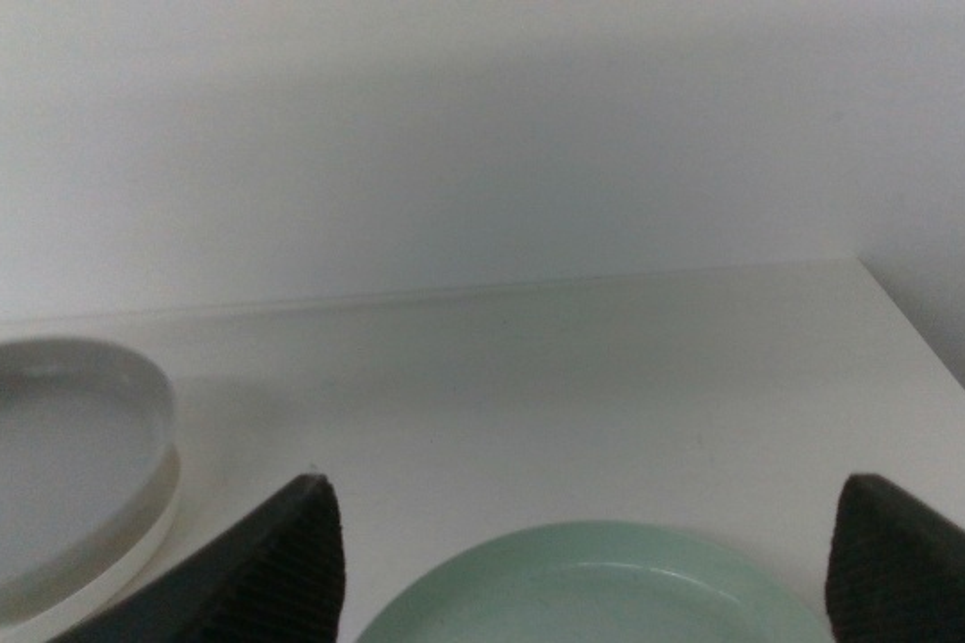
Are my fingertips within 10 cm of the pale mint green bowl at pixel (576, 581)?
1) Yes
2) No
2
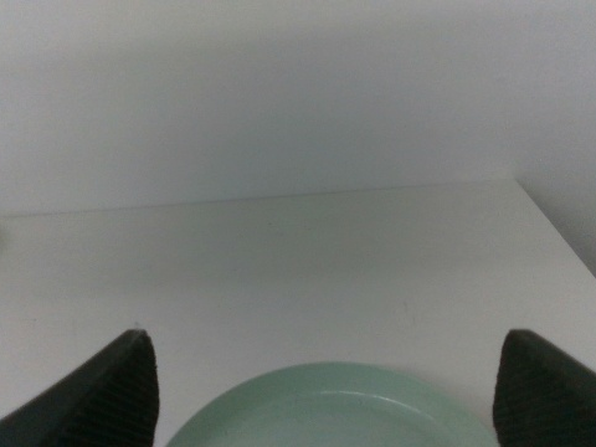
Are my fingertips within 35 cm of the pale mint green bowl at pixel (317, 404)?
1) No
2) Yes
2
